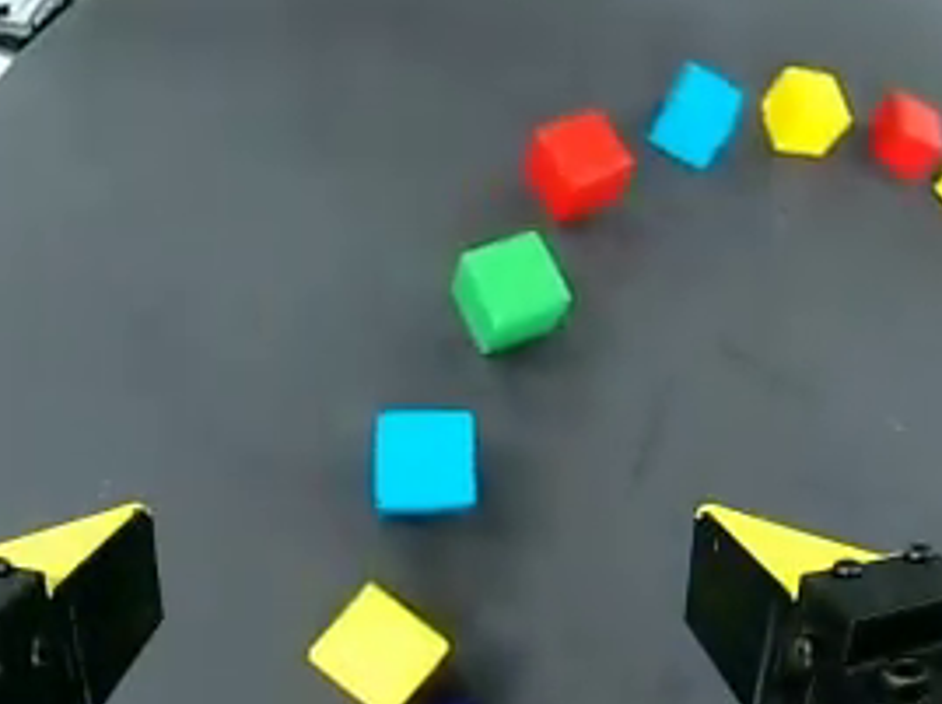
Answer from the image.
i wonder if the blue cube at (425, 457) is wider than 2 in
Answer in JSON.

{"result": false}

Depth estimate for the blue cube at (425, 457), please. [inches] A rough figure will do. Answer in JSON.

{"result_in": 9}

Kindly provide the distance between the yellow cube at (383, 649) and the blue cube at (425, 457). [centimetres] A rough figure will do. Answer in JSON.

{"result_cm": 6}

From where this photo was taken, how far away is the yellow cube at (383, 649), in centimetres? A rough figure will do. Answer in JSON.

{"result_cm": 20}

